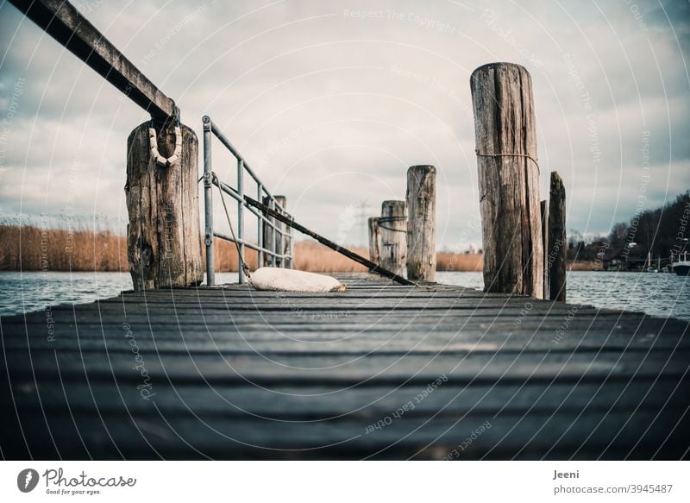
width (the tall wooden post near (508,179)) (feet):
1.0
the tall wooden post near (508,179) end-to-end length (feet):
4.0
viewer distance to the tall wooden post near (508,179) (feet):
8.5
